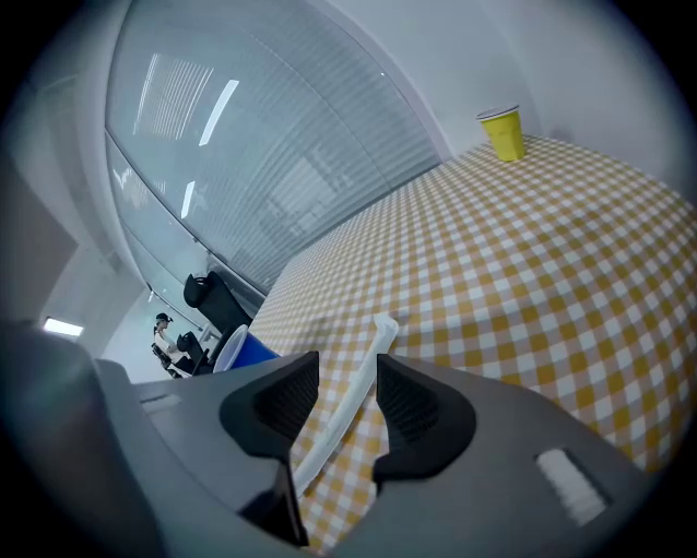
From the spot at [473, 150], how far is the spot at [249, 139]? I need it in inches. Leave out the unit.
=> 23.6
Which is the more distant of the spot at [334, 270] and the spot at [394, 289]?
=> spot at [334, 270]
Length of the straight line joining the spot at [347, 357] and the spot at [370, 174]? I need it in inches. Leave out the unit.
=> 17.1
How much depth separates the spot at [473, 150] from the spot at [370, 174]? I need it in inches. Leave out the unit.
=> 5.5
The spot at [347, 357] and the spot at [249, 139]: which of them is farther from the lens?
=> spot at [249, 139]
